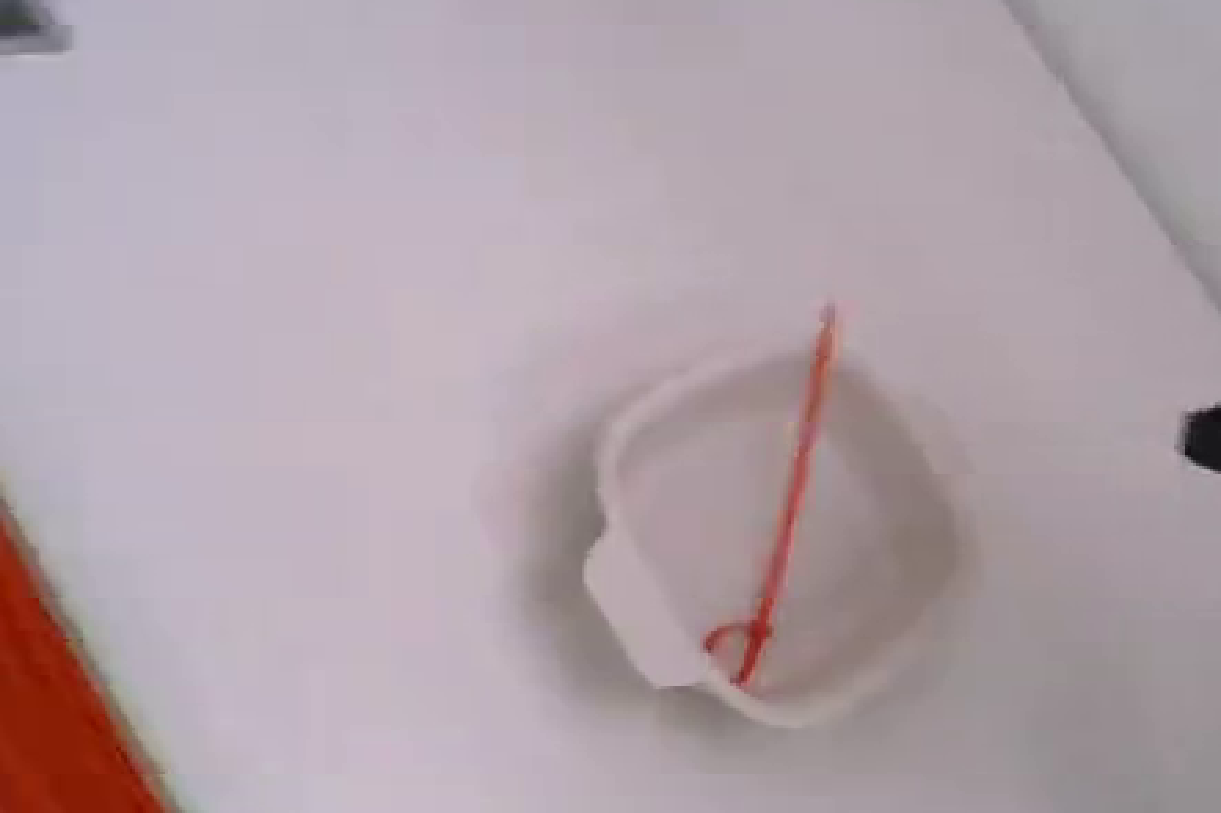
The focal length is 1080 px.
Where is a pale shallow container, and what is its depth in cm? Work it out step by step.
Pixel: (695, 461)
Edges: (676, 378), (859, 702)
Size in pixels = sqrt((859 - 676)**2 + (702 - 378)**2) = 372 px
Real size ~ 15.0 cm
Depth = focal length * real size / size in pixels = 1080 * 15.0 / 372 = 43.5 cm
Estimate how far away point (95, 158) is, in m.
0.379
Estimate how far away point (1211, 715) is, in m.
0.627
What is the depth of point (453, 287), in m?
0.444
